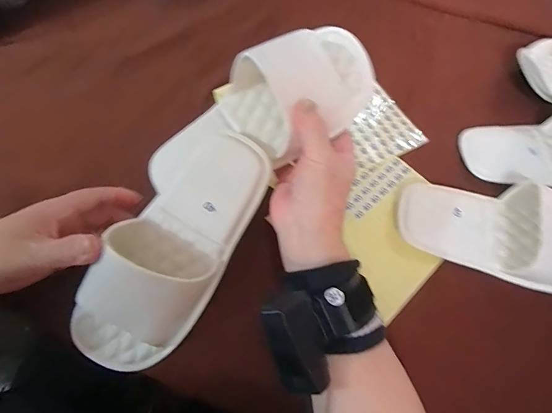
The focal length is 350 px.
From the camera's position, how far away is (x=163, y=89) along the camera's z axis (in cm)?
45.1

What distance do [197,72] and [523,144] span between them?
41.9 centimetres

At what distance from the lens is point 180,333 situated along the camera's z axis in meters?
0.307

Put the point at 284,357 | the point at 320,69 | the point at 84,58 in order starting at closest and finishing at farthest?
1. the point at 284,357
2. the point at 320,69
3. the point at 84,58

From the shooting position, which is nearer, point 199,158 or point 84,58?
point 199,158

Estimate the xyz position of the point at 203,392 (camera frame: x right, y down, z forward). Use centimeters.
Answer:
(-6.4, 16.5, 30.6)

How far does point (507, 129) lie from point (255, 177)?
332 mm

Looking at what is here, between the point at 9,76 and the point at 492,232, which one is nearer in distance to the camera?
the point at 492,232

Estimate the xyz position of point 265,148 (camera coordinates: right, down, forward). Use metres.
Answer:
(-0.009, -0.054, 0.319)

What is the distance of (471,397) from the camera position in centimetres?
30.8

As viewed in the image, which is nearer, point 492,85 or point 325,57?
point 325,57

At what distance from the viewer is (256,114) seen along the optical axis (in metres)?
0.328

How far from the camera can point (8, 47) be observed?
1.538 feet

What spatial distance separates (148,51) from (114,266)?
330 millimetres

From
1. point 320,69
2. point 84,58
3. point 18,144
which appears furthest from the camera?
point 84,58

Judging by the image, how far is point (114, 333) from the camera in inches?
12.22

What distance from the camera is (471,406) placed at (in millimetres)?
305

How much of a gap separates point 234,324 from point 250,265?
0.057m

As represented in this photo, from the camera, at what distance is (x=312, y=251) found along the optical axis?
10.36 inches

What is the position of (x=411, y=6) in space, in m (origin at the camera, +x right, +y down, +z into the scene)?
(0.210, -0.309, 0.533)

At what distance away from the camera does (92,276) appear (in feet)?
0.927

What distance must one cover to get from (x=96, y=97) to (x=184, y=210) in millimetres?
240

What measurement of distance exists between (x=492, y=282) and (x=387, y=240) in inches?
4.32
